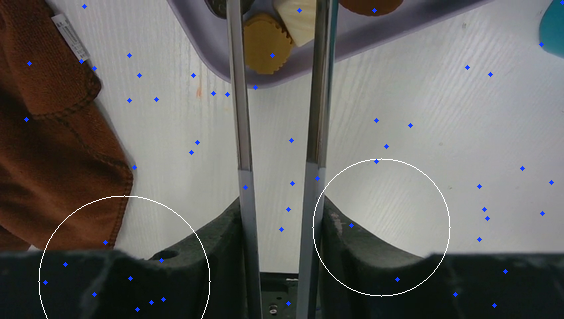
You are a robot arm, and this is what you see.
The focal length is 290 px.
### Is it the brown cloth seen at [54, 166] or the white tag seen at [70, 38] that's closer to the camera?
white tag

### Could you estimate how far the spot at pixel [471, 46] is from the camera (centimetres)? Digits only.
17.7

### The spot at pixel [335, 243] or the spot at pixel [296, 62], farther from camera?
spot at pixel [296, 62]

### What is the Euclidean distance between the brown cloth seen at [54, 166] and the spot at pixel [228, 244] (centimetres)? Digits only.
17.2

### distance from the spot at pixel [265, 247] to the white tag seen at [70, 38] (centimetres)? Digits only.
22.4

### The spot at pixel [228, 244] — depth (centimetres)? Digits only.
8.3

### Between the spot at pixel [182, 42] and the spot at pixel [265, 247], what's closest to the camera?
spot at pixel [182, 42]

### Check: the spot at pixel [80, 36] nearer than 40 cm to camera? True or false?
true

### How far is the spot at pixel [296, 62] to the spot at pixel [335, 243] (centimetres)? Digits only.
11.7

